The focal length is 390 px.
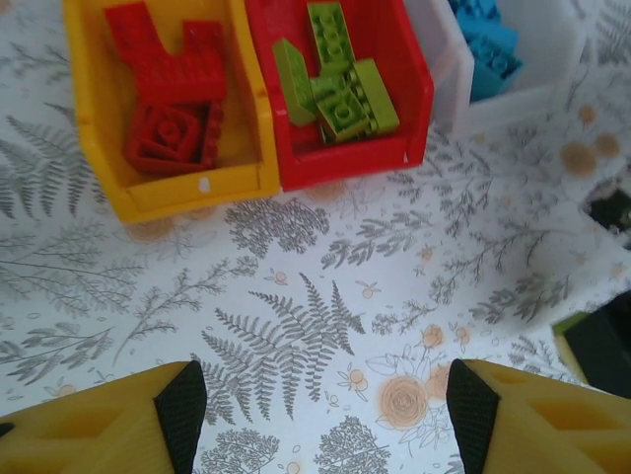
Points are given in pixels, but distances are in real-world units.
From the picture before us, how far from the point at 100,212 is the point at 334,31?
0.253 meters

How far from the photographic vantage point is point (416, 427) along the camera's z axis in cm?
30.5

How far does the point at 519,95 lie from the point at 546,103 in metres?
0.036

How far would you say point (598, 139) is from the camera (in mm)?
390

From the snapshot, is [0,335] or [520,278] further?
[520,278]

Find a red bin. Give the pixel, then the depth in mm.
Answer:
(394,148), 307 mm

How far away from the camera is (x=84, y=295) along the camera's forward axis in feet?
0.950

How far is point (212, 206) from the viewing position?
318 mm

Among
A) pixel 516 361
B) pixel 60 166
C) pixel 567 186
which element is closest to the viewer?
pixel 60 166

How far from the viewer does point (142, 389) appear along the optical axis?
75 mm

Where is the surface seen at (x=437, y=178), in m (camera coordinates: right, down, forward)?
(0.109, -0.055, 0.353)

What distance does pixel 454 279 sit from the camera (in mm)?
335

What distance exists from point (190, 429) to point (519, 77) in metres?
0.424

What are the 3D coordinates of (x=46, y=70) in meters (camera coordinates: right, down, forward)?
(-0.230, -0.141, 0.321)

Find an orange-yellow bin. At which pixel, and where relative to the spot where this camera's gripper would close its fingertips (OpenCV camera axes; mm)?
(159, 183), offset (-114, -73, 176)

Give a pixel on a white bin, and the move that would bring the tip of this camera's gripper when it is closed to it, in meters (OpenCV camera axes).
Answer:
(537,84), offset (0.206, -0.179, 0.266)

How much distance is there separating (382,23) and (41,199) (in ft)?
1.012

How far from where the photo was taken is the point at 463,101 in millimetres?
310

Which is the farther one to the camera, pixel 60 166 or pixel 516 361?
pixel 516 361

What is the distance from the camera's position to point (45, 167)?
305mm
